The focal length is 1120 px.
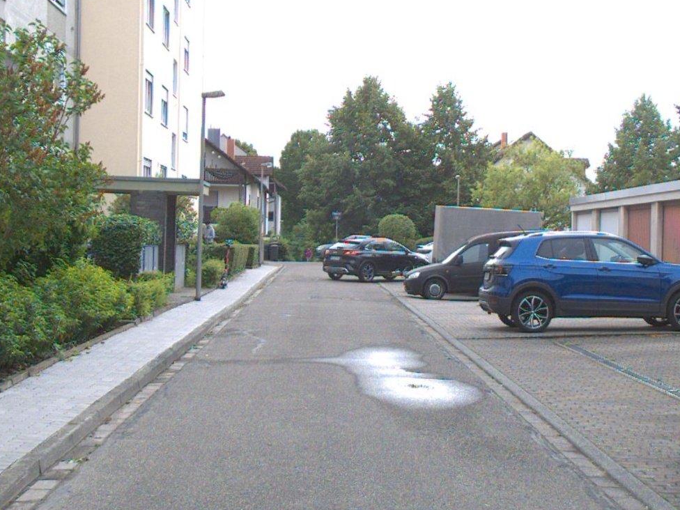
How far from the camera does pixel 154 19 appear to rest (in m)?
38.6

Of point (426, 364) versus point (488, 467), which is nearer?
point (488, 467)

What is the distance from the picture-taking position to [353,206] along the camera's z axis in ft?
229

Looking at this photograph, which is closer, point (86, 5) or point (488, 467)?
point (488, 467)

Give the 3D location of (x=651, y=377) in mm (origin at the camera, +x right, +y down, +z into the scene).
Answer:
(3571, 1340, 12923)

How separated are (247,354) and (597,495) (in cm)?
861

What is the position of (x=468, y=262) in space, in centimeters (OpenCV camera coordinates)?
(348, 18, 3043)

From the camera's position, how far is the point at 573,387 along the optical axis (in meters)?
11.9

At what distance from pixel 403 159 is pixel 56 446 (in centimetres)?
6386

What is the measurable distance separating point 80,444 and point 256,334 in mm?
9265

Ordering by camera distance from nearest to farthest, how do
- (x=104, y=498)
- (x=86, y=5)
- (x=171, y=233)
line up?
(x=104, y=498) < (x=171, y=233) < (x=86, y=5)

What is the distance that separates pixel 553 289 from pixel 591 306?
2.20 ft

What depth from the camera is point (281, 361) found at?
46.0ft

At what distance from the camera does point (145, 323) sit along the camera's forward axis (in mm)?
18035

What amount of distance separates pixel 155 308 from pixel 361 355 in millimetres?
6181

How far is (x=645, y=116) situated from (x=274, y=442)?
219ft

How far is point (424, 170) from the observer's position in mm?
71471

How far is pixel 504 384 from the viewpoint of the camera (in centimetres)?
1201

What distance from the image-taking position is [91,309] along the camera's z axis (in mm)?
14114

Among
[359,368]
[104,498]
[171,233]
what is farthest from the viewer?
[171,233]

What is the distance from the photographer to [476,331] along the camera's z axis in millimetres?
18455

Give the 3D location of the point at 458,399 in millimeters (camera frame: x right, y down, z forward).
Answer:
(1128, 1319, 10795)

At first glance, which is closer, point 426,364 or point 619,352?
point 426,364
